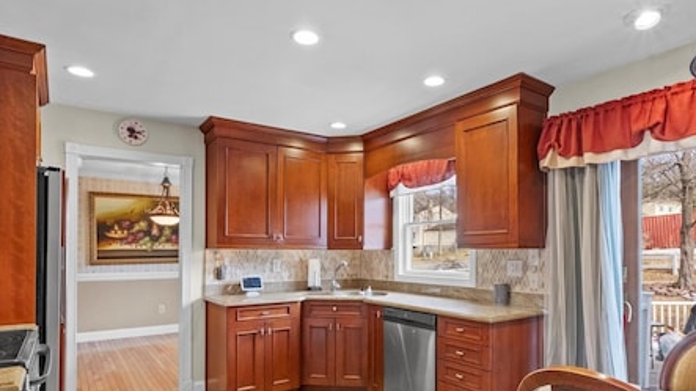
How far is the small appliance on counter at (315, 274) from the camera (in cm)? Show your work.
Edge pixels: (314, 257), (314, 290)
Actual span ≈ 32.8 cm
Span in pixels = 290 − 257 = 33 px
Focal length ≈ 440 px
Distance from the camera = focal length × actual span / span in pixels = 440 × 32.8 / 33 = 437.3 cm
